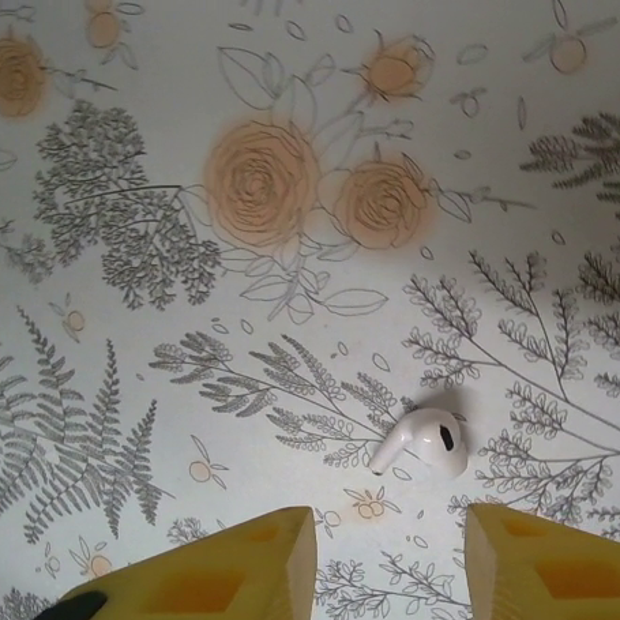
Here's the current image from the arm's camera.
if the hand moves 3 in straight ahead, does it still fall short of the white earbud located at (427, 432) no
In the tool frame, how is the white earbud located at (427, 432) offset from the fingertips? right 0.5 in, down 1.1 in, forward 2.5 in
